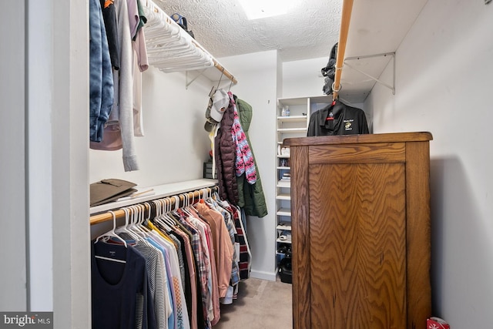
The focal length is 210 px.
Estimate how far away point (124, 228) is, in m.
1.07
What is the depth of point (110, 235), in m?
0.99
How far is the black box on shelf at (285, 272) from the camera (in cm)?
228.0
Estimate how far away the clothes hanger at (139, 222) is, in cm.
113.2
